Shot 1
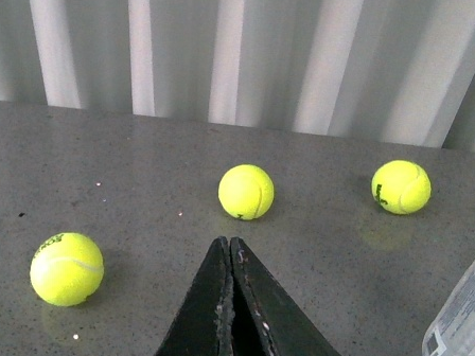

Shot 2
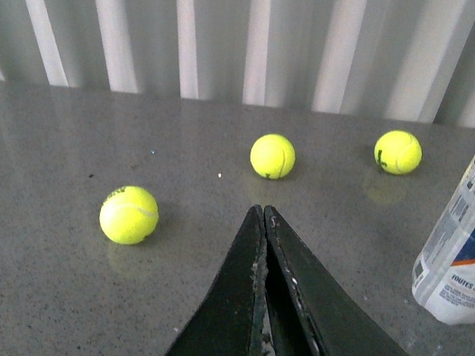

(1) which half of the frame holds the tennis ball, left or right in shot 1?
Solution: left
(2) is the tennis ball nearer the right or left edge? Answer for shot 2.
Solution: left
